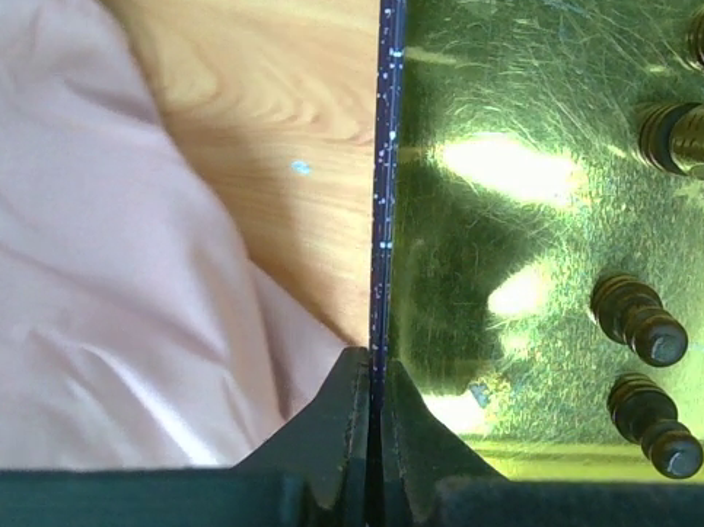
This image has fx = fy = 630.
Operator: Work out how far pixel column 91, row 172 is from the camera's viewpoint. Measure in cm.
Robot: Approx. 22.9 centimeters.
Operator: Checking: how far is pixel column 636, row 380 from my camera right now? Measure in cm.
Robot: Approx. 15.3 centimeters.
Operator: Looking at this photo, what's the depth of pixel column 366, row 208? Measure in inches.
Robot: Approx. 10.5 inches.
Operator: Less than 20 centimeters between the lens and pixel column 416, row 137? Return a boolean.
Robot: True
